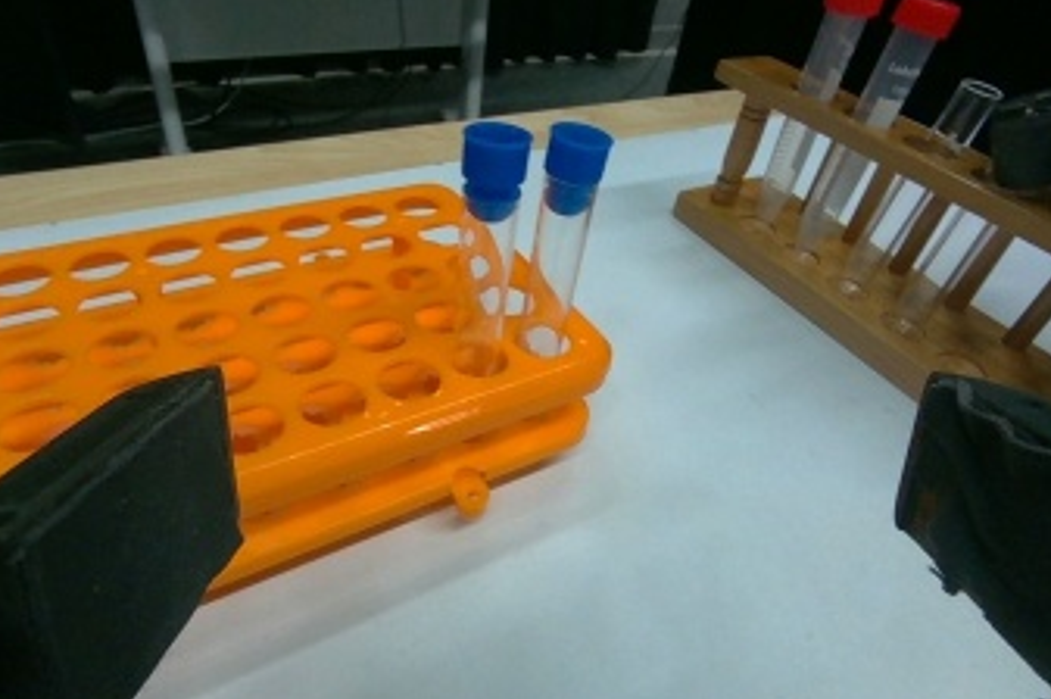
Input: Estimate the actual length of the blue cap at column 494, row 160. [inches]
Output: approximately 0.9 in
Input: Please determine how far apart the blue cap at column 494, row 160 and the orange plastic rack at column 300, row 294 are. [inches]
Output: approximately 3.6 in
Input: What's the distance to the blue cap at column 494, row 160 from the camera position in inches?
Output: approximately 6.1 in
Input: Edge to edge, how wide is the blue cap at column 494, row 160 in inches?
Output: approximately 0.6 in
